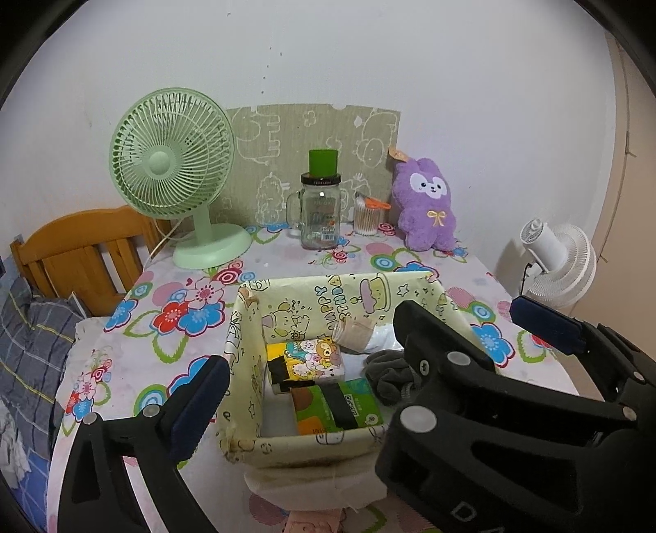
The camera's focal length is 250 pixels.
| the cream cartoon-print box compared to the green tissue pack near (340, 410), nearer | the green tissue pack |
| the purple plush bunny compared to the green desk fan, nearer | the green desk fan |
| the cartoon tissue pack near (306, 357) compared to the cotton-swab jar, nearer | the cartoon tissue pack |
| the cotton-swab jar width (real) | 6.9 cm |
